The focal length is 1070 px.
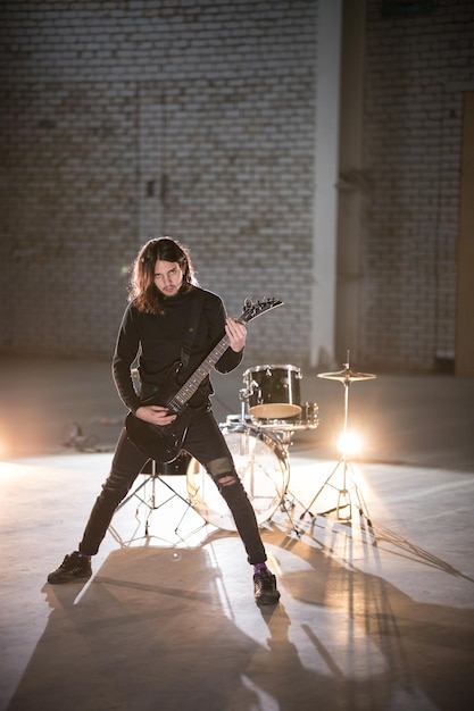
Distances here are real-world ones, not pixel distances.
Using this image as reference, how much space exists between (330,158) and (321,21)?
186 cm

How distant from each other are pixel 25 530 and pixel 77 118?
1056 cm

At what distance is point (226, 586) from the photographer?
17.6 feet

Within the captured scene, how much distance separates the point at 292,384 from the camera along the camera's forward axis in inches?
267

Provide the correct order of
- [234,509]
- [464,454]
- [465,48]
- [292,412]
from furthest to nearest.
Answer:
[465,48]
[464,454]
[292,412]
[234,509]

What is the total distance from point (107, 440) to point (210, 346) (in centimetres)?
457

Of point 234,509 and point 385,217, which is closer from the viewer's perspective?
point 234,509

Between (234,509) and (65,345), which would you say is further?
(65,345)

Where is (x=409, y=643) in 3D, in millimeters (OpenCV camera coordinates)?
(740, 1234, 4594)

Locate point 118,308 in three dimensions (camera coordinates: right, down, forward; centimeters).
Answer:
(-176, -70, 1599)

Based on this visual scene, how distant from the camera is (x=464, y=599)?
522cm

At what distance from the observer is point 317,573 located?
18.5 ft

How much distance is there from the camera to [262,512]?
655cm

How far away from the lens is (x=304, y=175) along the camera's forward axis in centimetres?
1499

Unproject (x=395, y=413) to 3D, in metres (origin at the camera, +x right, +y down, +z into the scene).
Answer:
(1.64, 0.61, 11.12)

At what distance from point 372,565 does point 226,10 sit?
11.1m

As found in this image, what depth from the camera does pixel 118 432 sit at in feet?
33.2

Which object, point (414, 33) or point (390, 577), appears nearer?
point (390, 577)

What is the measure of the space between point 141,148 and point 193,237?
152 centimetres

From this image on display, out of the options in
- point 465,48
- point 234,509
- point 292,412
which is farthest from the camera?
point 465,48

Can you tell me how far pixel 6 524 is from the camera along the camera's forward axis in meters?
6.54

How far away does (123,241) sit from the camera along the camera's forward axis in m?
15.9

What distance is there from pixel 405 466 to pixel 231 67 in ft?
27.8
